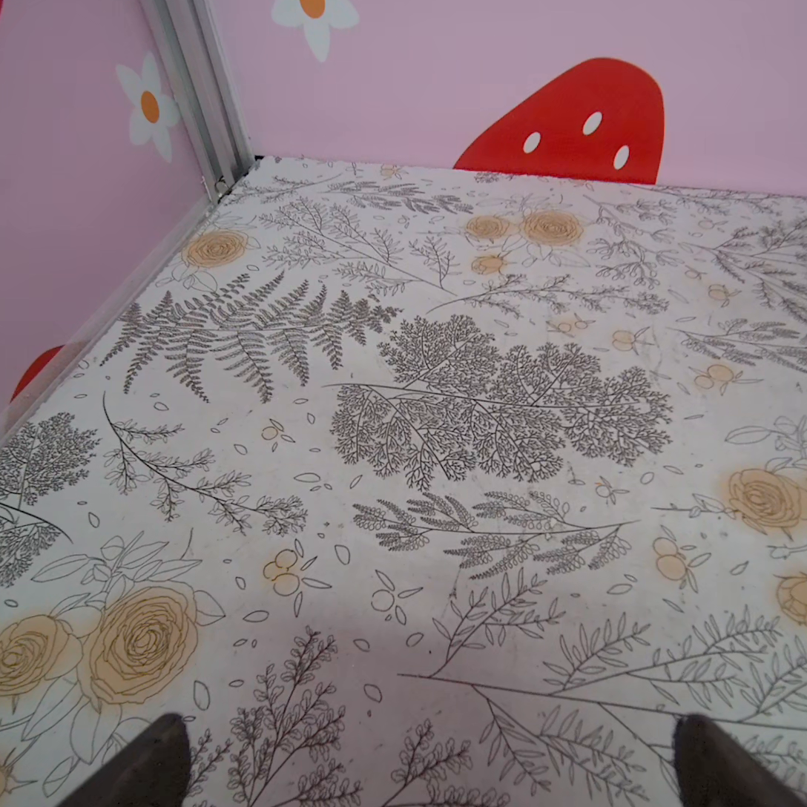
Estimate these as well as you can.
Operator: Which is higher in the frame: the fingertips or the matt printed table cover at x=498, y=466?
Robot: The matt printed table cover at x=498, y=466.
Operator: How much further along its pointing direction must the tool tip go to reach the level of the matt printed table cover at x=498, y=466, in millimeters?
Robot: ~127 millimeters.
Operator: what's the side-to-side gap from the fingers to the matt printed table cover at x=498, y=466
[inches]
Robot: Right 1.1 inches.
